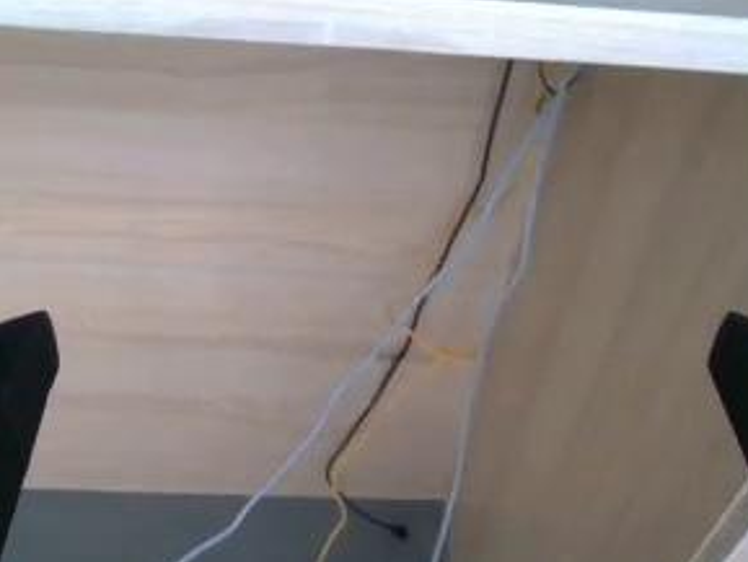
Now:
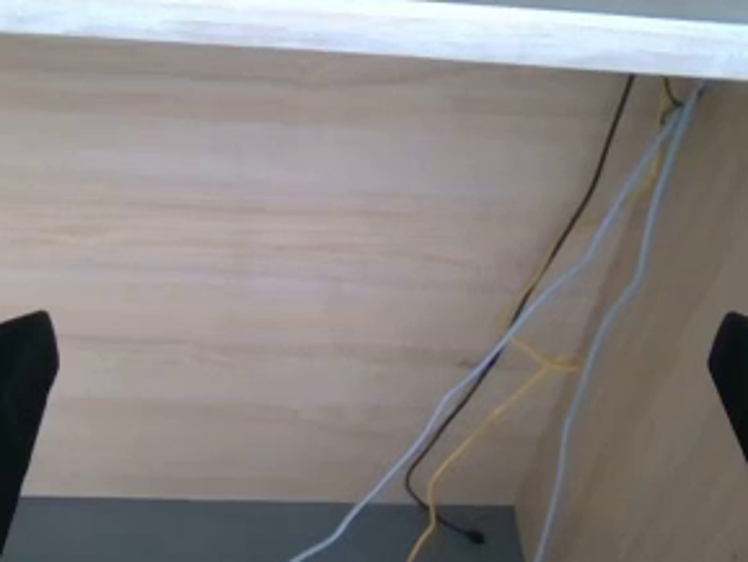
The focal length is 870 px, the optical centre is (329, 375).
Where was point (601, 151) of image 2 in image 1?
[487, 141]
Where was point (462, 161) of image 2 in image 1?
[347, 151]
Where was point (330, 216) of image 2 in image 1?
[221, 206]
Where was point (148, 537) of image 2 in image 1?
[70, 528]
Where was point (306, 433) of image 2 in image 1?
[223, 426]
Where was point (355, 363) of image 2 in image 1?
[264, 355]
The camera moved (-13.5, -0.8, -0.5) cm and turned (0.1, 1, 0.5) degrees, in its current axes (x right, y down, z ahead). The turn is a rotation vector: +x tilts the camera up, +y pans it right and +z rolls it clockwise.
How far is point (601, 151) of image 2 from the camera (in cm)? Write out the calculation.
Match in image 1: (487, 141)
Lens distortion: small
Corrected for the turn = (487, 141) rotated by (-0.1, -1, -0.5) degrees = (469, 142)
Shift in x = 469 − 601 = -132 px
Pixels from centre = 469 − 329 = 140 px
Depth = (focal length × move right − pixels from centre × move ahead) / shift = (870 × (-13.5) − 140 × (-0.5)) / (-132) = (-11745 − (-70)) / (-132) = -11675 / (-132) = 88.4 cm
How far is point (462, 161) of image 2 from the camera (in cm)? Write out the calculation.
Match in image 1: (347, 151)
Lens distortion: small
Corrected for the turn = (347, 151) rotated by (-0.1, -1, -0.5) degrees = (330, 153)
Shift in x = 330 − 462 = -132 px
Pixels from centre = 330 − 329 = 1 px
Depth = (focal length × move right − pixels from centre × move ahead) / shift = (870 × (-13.5) − 1 × (-0.5)) / (-132) = (-11745 − (-0.5)) / (-132) = -11744.5 / (-132) = 89.0 cm
